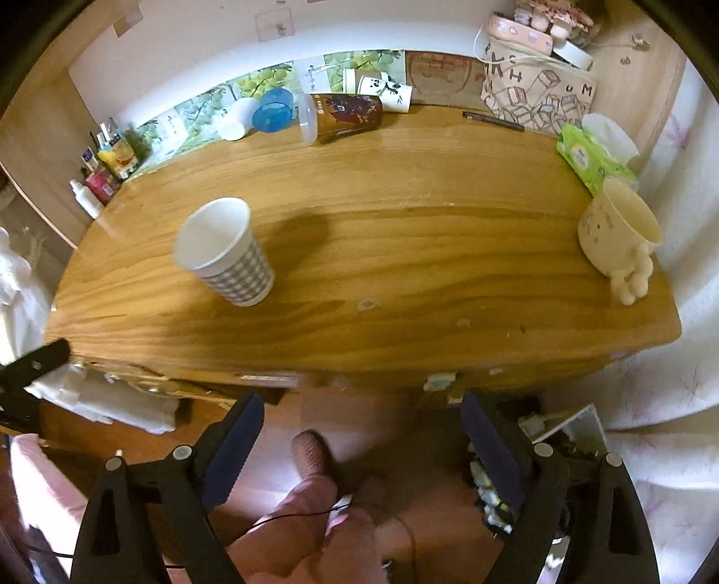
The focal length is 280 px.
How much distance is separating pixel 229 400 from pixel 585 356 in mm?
800

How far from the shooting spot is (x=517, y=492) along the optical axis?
0.059 meters

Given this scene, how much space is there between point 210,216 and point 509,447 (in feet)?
0.817

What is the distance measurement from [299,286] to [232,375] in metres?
0.112

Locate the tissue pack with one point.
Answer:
[593, 157]

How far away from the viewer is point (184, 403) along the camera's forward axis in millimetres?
938

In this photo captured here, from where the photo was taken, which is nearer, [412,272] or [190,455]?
[190,455]

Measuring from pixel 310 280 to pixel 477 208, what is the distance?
19.7 cm

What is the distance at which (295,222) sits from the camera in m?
0.286

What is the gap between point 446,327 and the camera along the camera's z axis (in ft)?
0.729

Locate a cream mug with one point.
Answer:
[618, 232]

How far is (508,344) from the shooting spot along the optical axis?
0.691 feet

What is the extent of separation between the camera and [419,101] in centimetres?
39.7

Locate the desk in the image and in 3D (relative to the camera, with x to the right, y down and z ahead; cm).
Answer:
(405,247), at (3.9, -6.6, 25.8)

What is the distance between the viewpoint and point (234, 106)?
14.65 inches

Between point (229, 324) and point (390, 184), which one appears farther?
point (390, 184)

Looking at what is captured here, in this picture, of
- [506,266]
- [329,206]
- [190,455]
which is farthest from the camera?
[329,206]

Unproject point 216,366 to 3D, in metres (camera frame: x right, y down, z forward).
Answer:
(-0.136, 0.046, 0.228)

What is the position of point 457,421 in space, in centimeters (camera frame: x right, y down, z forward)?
(31.2, 34.6, 84.6)

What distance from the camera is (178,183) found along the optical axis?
14.59 inches
